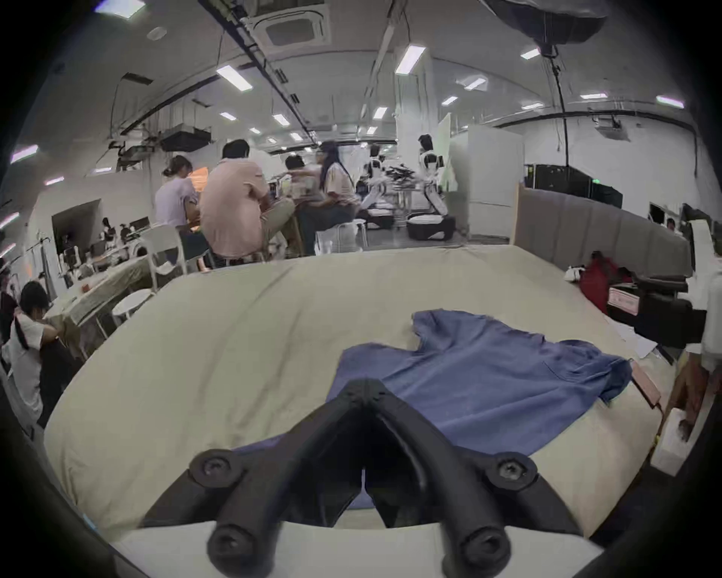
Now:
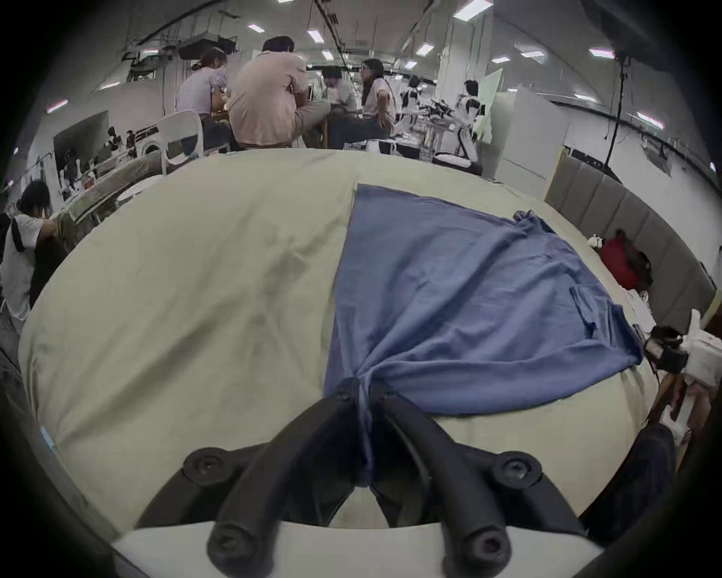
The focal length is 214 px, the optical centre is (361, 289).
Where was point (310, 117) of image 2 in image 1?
[275, 221]
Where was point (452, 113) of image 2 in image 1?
[413, 175]
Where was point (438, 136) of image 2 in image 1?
[407, 198]
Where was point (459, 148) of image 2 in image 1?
[429, 204]
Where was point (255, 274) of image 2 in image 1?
[210, 443]
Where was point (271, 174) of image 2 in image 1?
[230, 313]
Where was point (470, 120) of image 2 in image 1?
[431, 176]
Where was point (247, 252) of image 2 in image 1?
[205, 421]
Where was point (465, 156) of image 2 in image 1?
[436, 212]
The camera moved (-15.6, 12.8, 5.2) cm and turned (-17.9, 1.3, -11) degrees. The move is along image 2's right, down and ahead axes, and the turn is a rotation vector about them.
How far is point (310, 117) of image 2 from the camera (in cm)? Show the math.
Match in image 1: (275, 221)
Lens distortion: too large to triangulate
Depth ≈ 106.2 cm
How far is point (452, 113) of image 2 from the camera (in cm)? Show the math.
Match in image 1: (413, 175)
Lens distortion: too large to triangulate
Depth ≈ 190.6 cm
